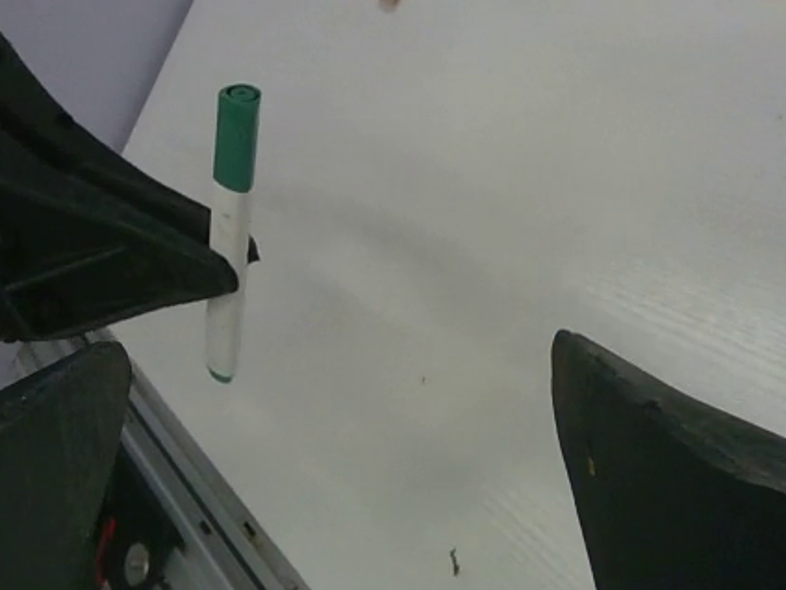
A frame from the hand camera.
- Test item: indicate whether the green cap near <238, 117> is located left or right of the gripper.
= left
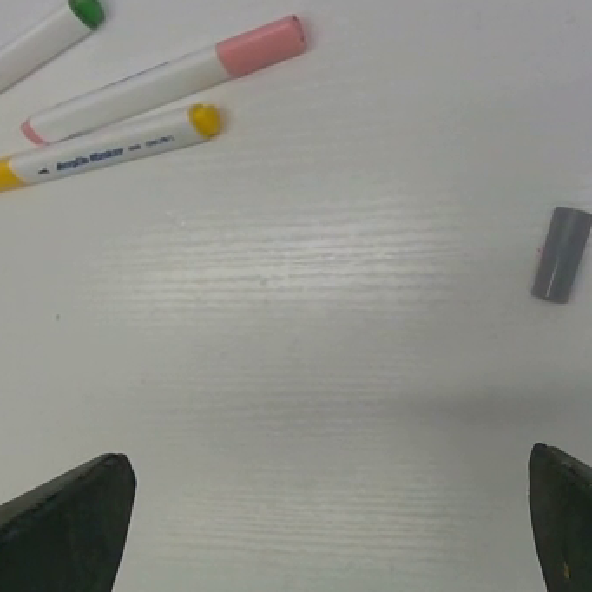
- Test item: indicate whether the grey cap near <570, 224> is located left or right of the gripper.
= right
